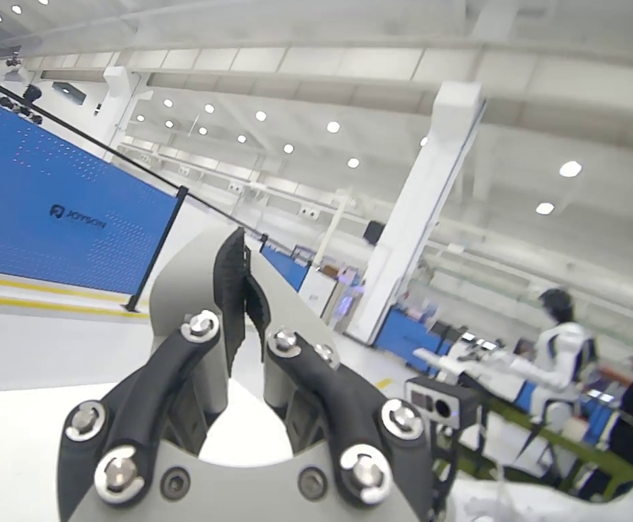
Prompt: which one is more distant the spot at [280, 61] or the spot at [136, 356]
Tell me briefly.
Response: The spot at [280, 61] sits farther back.

Prompt: Assess if the spot at [590, 460] is at a larger distance from the camera than the spot at [546, 9]. Return a boolean.
Response: False

Prompt: How far back from the lens is the spot at [50, 283]? Tell me briefly.
Response: Looks like 188cm.

Prompt: Along the viewing direction, how far away is the spot at [519, 36]? Tell me briefly.
Response: About 622cm from the camera.

Prompt: What's the range from the camera to the spot at [14, 220]? Tell me briefly.
Response: Depth: 157cm.

